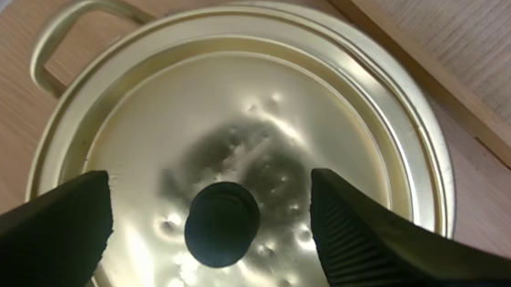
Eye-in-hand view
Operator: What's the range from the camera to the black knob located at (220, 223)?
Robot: Depth: 11.9 cm.
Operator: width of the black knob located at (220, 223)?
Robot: 2.5 cm or so.
